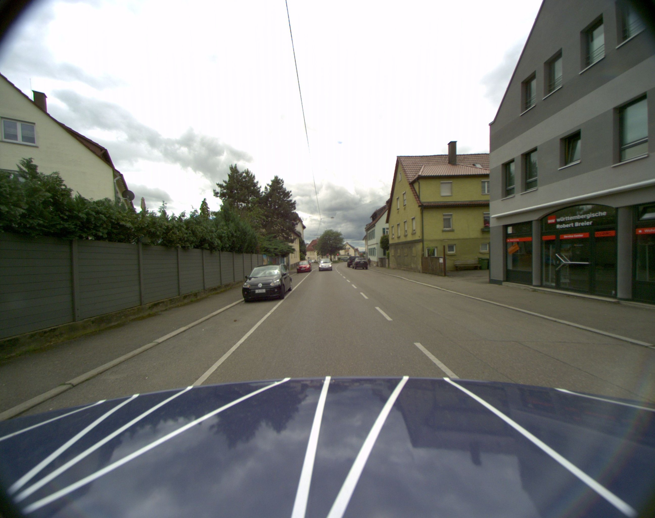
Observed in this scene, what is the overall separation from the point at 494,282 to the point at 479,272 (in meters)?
7.88

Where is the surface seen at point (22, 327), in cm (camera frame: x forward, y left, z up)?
(412, 549, -118)

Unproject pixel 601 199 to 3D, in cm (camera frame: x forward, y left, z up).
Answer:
(684, -811, 184)

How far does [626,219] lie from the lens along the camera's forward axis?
6.50 meters

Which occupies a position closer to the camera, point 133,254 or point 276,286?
point 133,254

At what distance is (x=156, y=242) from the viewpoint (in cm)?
726

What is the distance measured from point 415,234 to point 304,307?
16.3 meters

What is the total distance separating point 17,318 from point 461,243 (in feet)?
77.0

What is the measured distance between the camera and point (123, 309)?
6.18 metres

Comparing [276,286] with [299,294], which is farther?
[299,294]

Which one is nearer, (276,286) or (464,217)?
(276,286)

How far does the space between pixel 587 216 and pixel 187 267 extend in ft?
51.9

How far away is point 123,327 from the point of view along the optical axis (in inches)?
240

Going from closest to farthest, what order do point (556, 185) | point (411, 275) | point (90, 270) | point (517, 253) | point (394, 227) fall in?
1. point (90, 270)
2. point (556, 185)
3. point (517, 253)
4. point (411, 275)
5. point (394, 227)

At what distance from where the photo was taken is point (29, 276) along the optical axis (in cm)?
426

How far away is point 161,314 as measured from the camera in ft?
24.7

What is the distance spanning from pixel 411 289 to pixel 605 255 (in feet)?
28.3

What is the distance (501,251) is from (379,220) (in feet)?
86.9

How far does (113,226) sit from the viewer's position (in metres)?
5.88

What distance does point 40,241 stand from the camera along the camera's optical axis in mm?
4422

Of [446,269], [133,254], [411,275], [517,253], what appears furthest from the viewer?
[411,275]

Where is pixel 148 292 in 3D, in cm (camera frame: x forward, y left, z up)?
(716, 560, -96)

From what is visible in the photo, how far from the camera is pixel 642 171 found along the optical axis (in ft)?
20.0
